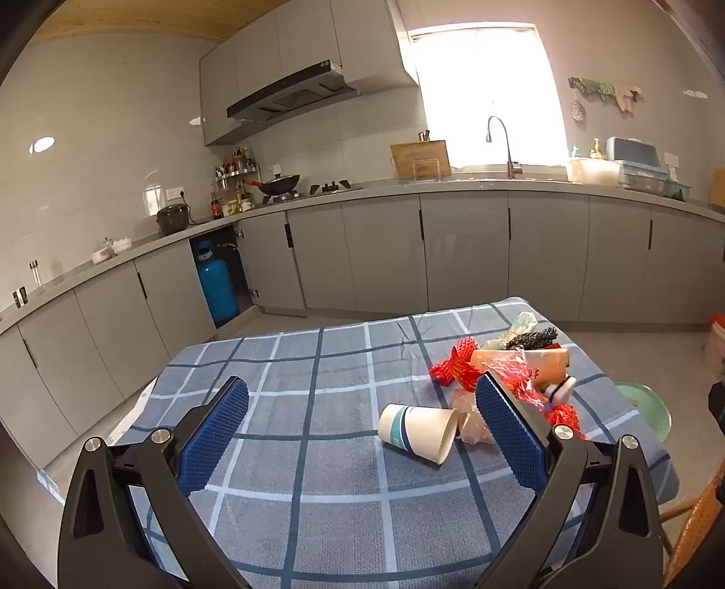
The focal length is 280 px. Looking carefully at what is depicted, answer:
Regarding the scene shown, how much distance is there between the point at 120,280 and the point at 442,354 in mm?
1500

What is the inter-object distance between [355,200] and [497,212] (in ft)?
2.347

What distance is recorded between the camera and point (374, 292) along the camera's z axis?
1.591 m

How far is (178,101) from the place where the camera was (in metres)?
1.563

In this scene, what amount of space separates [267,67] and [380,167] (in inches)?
45.68

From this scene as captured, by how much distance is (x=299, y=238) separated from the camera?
1652 mm

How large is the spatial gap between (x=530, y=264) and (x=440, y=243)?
0.467 metres

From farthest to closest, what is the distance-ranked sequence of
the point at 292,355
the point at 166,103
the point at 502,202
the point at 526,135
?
the point at 166,103 → the point at 526,135 → the point at 502,202 → the point at 292,355

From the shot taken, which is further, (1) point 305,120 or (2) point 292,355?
(1) point 305,120

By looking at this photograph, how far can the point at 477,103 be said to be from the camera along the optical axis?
4.463ft

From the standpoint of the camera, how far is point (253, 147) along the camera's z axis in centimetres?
214.0

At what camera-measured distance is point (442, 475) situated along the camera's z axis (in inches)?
10.83

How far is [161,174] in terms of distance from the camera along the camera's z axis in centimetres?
161.7

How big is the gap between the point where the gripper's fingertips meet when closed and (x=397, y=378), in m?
0.352

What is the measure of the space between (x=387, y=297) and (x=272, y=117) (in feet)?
5.696

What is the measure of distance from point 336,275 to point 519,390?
1.425 m

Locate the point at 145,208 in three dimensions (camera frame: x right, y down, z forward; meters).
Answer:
(-1.583, -0.651, 1.551)

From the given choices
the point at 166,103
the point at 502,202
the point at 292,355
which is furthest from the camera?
the point at 166,103

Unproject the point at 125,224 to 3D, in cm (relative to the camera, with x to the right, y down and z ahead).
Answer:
(-164.8, -50.5, 141.2)

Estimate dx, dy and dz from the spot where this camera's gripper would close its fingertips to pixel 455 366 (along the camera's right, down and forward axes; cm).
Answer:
(11.8, 5.1, 19.3)

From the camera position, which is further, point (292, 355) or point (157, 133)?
point (157, 133)

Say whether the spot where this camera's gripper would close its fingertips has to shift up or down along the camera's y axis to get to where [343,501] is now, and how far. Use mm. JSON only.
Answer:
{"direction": "down", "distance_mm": 203}

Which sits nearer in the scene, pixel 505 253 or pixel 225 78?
pixel 505 253

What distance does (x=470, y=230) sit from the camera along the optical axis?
1.226 metres

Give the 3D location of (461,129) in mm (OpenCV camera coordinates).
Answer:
(650, -1070, 1484)

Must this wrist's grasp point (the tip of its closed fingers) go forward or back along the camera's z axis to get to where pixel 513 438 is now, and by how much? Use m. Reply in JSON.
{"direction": "back", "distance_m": 0.055}

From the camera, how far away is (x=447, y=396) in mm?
403
